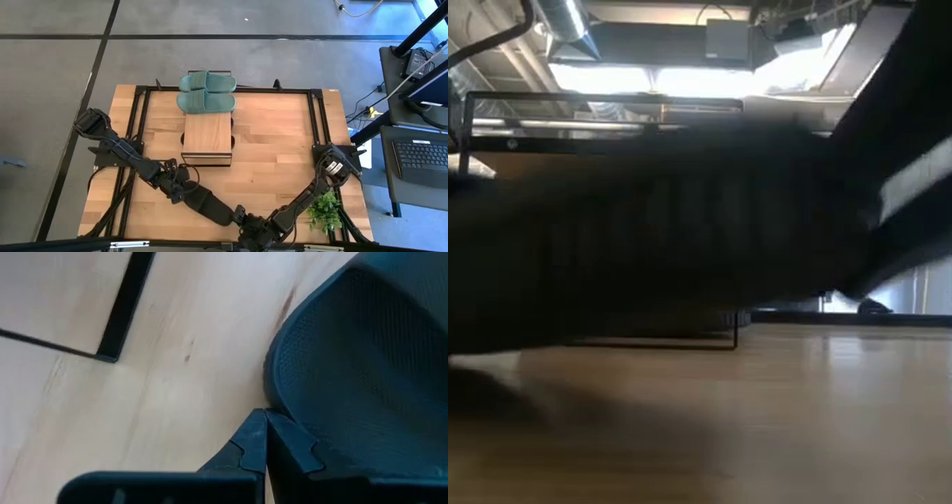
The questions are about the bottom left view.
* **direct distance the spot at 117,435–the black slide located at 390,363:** 13.0 centimeters.
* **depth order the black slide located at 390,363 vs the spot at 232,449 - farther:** The black slide located at 390,363.
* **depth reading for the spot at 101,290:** 12.5 centimeters.
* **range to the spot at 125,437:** 12.1 centimeters.
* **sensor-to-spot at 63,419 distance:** 12.2 centimeters.
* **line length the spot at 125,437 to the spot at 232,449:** 7.3 centimeters.
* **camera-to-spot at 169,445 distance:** 12.1 centimeters.
